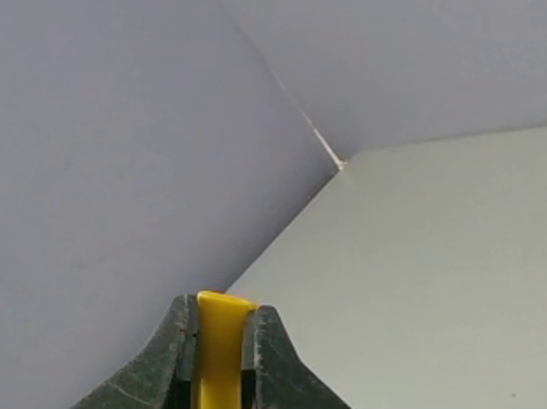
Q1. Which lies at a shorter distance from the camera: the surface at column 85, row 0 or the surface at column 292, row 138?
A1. The nearer one is the surface at column 85, row 0.

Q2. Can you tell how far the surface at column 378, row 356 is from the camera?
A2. 601 millimetres or so.

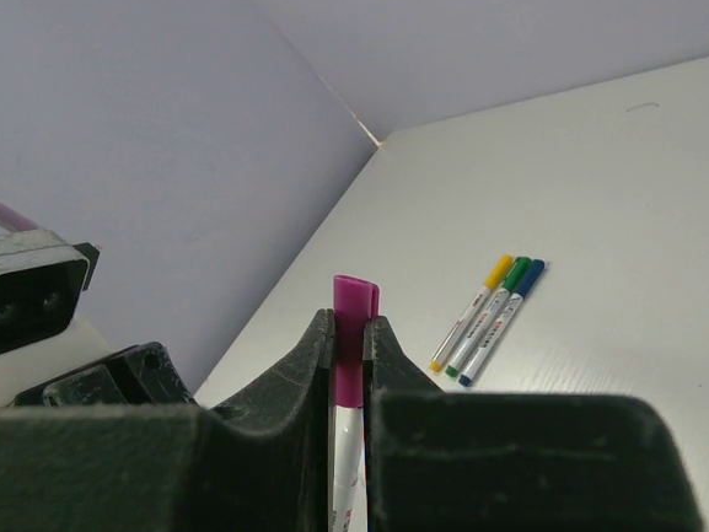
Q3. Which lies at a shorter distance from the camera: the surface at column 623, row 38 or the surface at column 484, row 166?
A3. The nearer one is the surface at column 623, row 38.

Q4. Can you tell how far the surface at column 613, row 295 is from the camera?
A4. 388 millimetres or so.

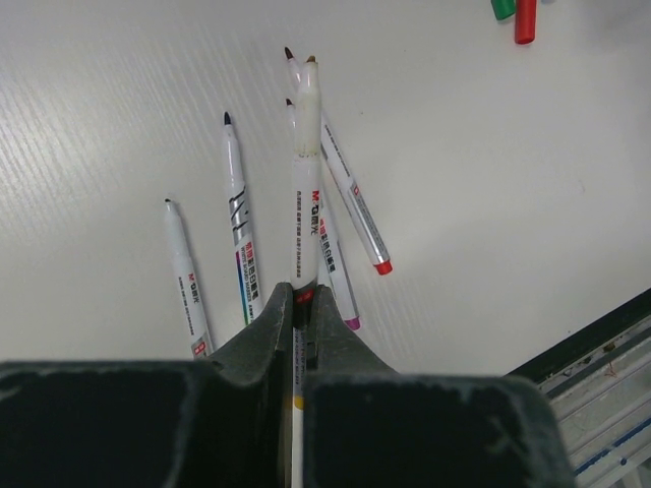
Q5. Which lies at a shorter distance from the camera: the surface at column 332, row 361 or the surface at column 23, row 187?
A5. The nearer one is the surface at column 332, row 361.

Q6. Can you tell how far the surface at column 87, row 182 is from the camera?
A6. 189 millimetres or so.

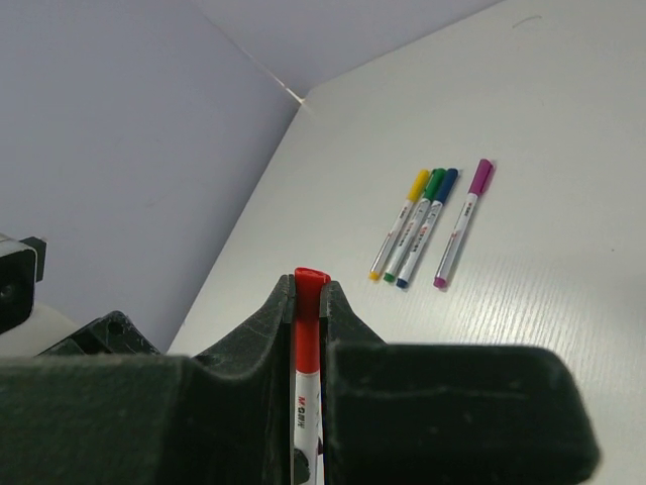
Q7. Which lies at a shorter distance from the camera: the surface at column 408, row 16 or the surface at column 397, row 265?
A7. The nearer one is the surface at column 397, row 265.

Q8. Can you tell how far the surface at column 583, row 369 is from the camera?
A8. 257 millimetres or so.

